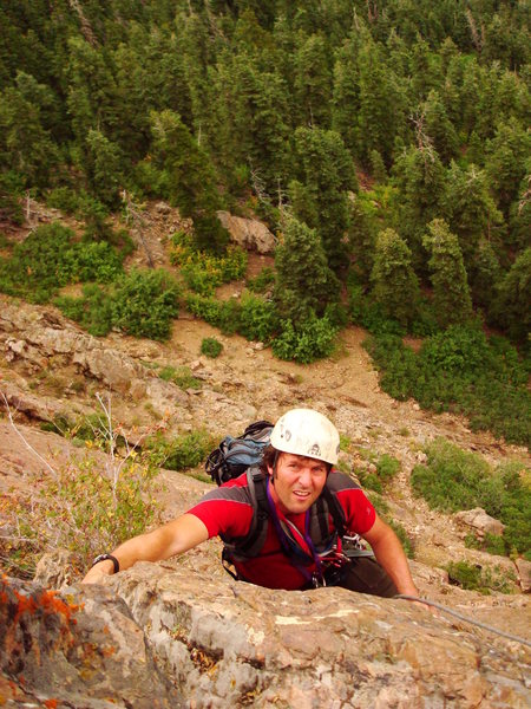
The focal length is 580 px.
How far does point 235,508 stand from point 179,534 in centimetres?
49

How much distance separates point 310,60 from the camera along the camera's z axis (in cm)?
4131

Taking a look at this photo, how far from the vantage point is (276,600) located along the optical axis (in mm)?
3902

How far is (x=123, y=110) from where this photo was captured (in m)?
34.6

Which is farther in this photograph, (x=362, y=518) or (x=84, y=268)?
(x=84, y=268)

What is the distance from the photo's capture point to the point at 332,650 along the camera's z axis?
348cm

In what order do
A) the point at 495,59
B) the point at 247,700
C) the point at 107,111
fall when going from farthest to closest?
the point at 495,59 → the point at 107,111 → the point at 247,700

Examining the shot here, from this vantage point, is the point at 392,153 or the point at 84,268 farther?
the point at 392,153

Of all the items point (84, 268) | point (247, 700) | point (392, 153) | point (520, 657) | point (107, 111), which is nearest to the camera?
point (247, 700)

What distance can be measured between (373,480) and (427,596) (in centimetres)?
831

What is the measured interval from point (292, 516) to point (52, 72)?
142ft

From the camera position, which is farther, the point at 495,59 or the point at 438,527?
the point at 495,59

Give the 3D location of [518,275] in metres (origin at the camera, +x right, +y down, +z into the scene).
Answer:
(12.03, -3.73, 27.64)

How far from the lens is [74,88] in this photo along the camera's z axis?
117 ft

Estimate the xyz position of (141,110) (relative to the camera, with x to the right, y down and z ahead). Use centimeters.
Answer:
(-771, -1510, 3603)

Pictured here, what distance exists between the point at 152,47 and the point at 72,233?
20776mm

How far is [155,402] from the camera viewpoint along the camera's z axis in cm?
2069

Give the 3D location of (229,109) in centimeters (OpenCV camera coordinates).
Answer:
(-212, -1439, 3419)

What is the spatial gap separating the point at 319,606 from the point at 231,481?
1254 millimetres

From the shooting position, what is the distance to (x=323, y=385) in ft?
85.4

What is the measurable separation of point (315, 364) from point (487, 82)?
33.7 metres

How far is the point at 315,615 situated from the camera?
380cm

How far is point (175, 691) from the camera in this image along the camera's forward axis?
10.9ft
